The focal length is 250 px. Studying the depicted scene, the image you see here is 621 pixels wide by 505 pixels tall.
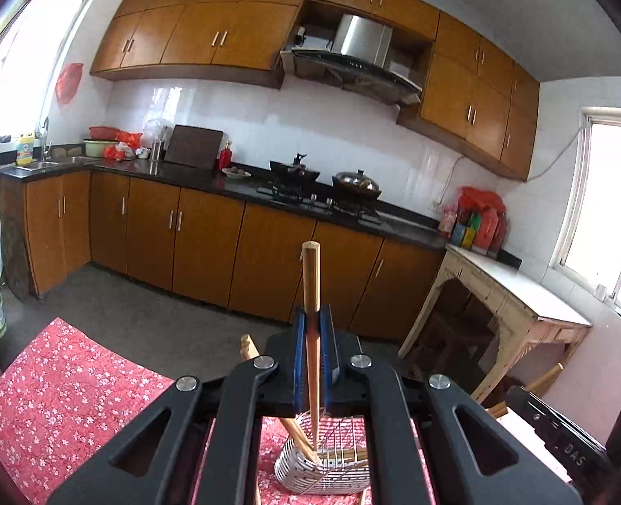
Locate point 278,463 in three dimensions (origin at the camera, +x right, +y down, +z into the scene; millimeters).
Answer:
(-44, 284, 248)

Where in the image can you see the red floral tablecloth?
(61, 393)

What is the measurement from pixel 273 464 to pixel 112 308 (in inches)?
55.04

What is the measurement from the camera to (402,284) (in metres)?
1.422

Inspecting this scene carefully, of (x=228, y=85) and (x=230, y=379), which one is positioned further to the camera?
(x=228, y=85)

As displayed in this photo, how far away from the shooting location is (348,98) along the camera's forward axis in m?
1.550

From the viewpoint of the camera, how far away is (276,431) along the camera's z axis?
30.9 centimetres

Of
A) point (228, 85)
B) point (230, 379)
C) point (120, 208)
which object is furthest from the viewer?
point (228, 85)

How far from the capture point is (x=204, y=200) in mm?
1214

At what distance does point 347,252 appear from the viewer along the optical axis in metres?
1.340

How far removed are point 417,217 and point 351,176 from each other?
74.6 centimetres

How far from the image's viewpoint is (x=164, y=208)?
121.7cm

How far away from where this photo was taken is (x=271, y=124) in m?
1.608

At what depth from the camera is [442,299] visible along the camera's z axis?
1.401m

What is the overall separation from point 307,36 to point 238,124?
87.1cm

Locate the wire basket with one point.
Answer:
(322, 470)

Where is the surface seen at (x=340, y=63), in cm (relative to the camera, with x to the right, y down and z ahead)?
(16.3, -105.4, 110.4)

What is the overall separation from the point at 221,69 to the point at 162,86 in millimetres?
711

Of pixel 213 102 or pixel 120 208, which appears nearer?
pixel 120 208
